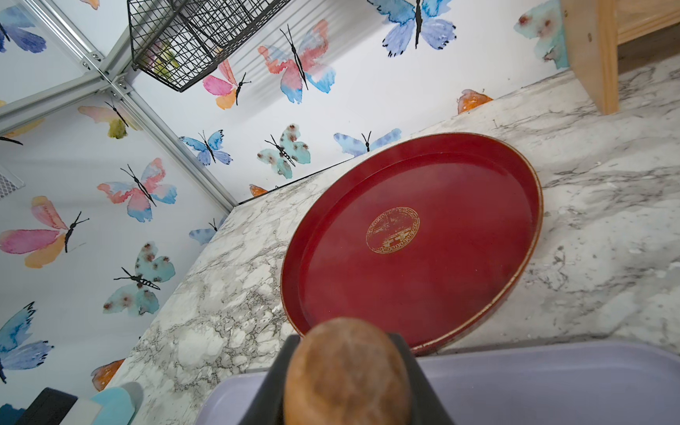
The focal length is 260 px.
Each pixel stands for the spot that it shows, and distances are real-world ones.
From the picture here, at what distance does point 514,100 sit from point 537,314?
1.017 feet

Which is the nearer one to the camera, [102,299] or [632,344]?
[632,344]

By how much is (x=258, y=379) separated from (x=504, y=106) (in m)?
0.460

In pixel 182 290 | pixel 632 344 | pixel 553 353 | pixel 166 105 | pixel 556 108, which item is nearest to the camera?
pixel 632 344

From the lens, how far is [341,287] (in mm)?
305

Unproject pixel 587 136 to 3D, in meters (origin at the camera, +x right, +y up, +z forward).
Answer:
(0.254, 0.073, 0.269)

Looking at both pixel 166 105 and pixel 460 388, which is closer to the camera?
pixel 460 388

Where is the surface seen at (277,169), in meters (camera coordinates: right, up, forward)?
(-0.158, 0.102, 0.659)

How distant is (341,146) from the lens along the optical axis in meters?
0.566

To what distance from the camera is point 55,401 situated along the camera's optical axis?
0.674 ft

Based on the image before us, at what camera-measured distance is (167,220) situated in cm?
64.5

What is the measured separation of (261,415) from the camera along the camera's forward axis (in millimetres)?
63

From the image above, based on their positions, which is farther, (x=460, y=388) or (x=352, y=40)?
(x=352, y=40)

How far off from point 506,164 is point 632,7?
0.168 m

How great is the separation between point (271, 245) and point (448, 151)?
32.2 centimetres

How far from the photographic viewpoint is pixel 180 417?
30.8 cm

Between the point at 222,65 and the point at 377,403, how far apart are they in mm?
615

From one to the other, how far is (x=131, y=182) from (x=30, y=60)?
10.36 inches

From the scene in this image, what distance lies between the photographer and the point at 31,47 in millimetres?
496

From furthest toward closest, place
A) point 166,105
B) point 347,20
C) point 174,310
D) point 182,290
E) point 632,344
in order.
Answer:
point 166,105 → point 182,290 → point 174,310 → point 347,20 → point 632,344

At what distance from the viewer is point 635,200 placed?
0.678 ft

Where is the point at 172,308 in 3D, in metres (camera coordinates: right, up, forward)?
(-0.323, -0.172, 0.509)

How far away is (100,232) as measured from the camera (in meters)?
0.536
